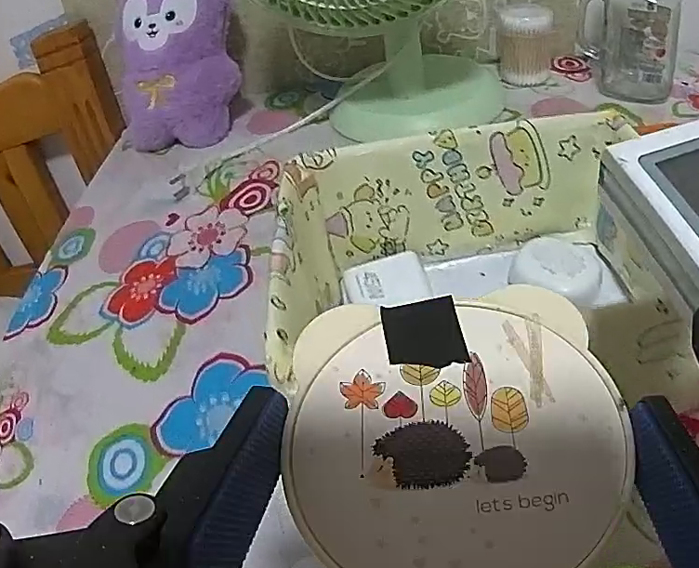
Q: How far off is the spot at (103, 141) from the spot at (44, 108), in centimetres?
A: Around 9.3 cm, point to point.
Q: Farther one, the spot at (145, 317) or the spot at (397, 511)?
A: The spot at (145, 317) lies farther out.
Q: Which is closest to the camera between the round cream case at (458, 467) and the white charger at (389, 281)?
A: the round cream case
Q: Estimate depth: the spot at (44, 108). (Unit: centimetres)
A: It's about 60.8 cm away.
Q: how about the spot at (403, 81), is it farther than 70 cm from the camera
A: No
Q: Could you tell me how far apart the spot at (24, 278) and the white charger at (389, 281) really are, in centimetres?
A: 71.3 cm or so.
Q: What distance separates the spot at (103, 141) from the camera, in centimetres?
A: Depth: 63.7 cm.
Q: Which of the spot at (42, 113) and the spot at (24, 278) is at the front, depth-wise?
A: That's the spot at (42, 113).
